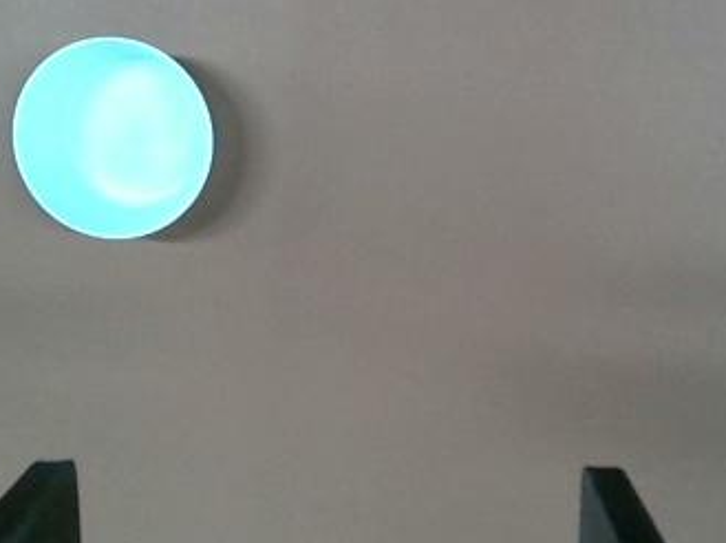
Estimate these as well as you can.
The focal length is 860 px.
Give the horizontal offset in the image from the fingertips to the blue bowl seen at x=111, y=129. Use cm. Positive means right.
-16.4

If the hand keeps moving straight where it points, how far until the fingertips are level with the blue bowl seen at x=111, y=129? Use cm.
38.3

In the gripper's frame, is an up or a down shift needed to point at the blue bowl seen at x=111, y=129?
up

